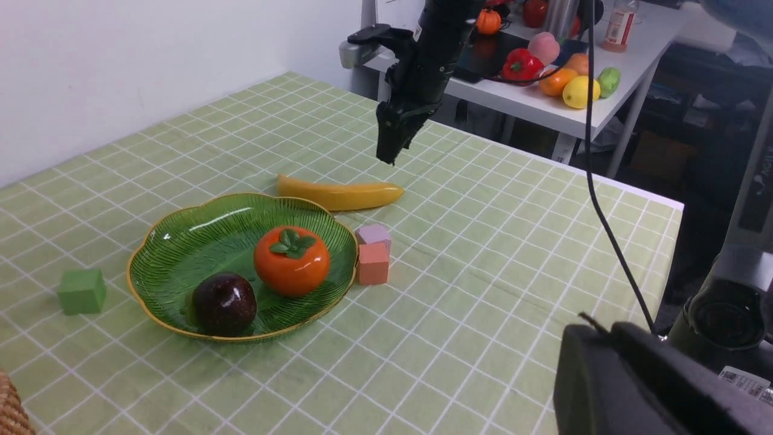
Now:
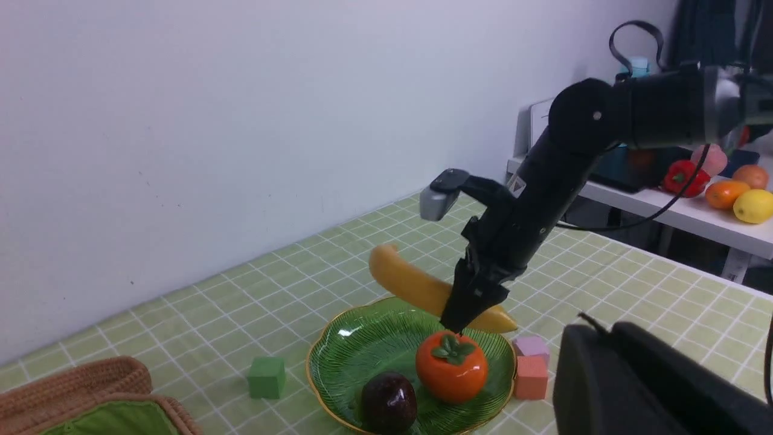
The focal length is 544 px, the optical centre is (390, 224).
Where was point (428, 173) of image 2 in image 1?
[267, 62]
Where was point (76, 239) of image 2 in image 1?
out of view
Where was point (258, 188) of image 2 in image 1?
[53, 77]
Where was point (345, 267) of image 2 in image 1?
[172, 168]
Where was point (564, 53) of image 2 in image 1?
out of view
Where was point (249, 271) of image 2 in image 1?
[55, 177]
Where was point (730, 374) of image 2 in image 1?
[552, 244]
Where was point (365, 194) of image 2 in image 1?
[194, 86]
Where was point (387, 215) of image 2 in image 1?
[222, 109]
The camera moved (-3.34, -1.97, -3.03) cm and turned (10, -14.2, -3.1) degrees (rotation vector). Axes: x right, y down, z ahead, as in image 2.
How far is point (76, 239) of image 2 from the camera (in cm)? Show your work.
In image 1: out of view, so can't triangulate
Estimated depth ≈ 69.6 cm
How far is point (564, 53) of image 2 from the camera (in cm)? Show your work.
In image 1: out of view, so can't triangulate
Estimated depth ≈ 134.9 cm
